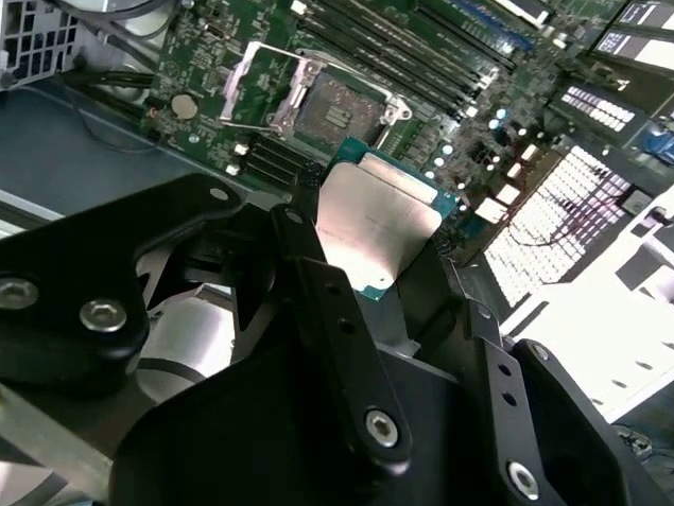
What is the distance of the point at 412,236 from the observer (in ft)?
0.482

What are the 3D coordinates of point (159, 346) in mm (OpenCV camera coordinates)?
(-172, 91, 407)

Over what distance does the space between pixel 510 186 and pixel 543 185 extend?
26 mm

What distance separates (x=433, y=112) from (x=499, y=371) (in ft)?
0.949

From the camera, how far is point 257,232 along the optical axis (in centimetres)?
10.6

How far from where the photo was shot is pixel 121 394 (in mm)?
64

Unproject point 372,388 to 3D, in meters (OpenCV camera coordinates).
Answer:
(0.006, 0.022, 0.067)

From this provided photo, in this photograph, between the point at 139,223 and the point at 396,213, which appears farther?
the point at 396,213

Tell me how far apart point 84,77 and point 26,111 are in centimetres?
5.6

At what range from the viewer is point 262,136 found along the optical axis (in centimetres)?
35.0

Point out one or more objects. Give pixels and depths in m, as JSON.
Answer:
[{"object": "cpu", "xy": [382, 216], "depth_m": 0.143}]

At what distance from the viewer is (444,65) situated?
12.52 inches

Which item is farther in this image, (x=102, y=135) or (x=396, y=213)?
(x=102, y=135)

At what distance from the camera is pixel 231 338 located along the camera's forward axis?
18.06 inches

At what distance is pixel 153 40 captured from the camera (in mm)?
325

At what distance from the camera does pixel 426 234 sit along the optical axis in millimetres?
147

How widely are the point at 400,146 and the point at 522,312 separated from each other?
0.542ft
